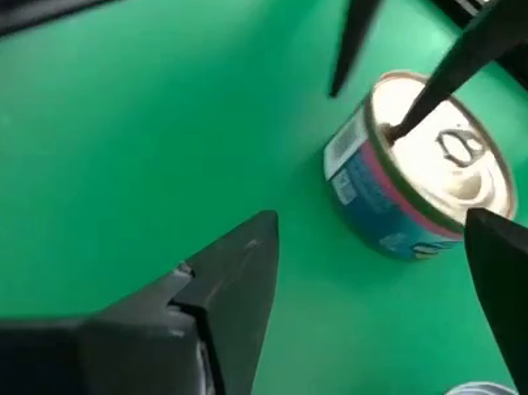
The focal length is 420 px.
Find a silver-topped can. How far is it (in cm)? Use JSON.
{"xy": [407, 185], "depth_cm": 16.6}
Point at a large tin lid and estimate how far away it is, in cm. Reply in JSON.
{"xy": [447, 159], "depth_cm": 18.8}
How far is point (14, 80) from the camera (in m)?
0.15
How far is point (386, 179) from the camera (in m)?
0.17
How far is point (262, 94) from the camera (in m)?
0.21
